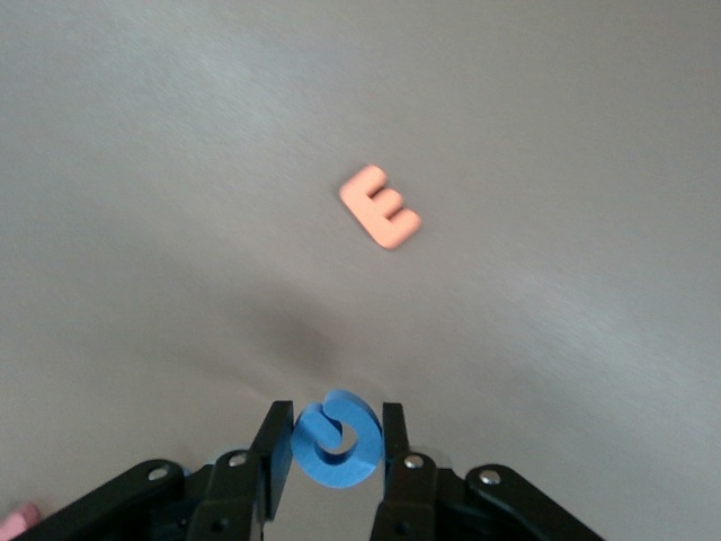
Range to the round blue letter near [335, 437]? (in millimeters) 155 millimeters.
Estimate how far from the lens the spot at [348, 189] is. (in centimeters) 18.3 centimeters.
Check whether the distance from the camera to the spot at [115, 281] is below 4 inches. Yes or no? No.
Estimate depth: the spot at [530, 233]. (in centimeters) 19.5 centimeters.
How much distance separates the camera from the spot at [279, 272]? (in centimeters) 19.4 centimeters.
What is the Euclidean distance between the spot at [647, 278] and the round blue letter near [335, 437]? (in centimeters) 15.8 centimeters.
